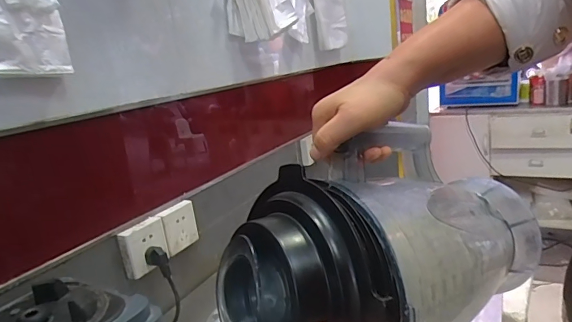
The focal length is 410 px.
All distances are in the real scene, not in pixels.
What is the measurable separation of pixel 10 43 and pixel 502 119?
271.0 cm

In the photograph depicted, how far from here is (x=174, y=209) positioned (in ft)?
2.76

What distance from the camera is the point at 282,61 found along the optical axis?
4.274 ft

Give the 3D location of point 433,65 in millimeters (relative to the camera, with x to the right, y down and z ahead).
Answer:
(129, -84, 355)

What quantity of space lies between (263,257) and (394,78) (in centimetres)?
18.5

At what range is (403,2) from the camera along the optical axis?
2.06m

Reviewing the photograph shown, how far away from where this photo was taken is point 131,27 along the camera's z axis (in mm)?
1191

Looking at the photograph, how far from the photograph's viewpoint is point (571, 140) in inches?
96.50

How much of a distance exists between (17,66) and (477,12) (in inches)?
22.33

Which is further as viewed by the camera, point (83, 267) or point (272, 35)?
point (272, 35)

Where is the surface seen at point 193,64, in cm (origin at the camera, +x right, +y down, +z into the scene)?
(-35.9, -37.2, 156.8)

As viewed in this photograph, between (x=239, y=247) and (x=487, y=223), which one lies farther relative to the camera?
(x=487, y=223)

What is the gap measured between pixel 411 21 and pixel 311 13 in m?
0.87

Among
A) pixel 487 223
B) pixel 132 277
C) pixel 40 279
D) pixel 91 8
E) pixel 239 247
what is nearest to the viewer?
pixel 239 247

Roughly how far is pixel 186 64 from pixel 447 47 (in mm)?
1332

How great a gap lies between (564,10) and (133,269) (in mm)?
744

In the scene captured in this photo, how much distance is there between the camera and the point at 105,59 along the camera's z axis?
4.358 ft

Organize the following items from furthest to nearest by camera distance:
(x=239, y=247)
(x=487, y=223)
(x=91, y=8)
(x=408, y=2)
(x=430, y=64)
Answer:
(x=408, y=2) > (x=91, y=8) > (x=487, y=223) > (x=430, y=64) > (x=239, y=247)

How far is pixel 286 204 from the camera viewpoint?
0.32 metres

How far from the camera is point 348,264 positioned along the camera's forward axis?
0.30 m

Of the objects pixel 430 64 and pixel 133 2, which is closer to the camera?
pixel 430 64

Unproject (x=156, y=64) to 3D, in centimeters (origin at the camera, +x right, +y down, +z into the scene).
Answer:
(-47.3, -35.5, 148.9)

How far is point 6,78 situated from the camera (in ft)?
1.84
